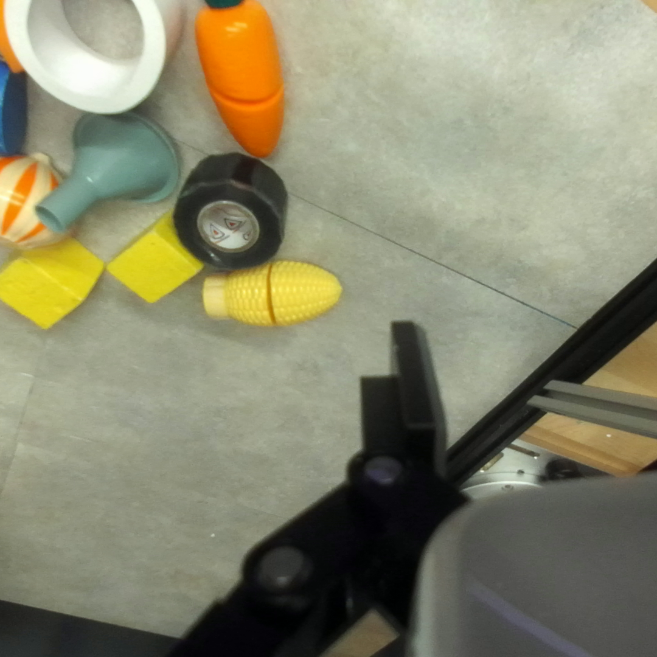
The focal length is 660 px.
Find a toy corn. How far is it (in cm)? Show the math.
Position in the image: (273, 293)
Edge pixels: (202, 293), (341, 293)
Apparent span = 341 - 202 = 139 px
Physical span ≈ 7.9 cm
Distance from the camera = focal length * physical span / apparent span = 660 * 7.9 / 139 = 37.5 cm
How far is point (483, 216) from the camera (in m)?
0.36
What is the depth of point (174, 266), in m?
0.35
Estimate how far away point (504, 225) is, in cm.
36.5
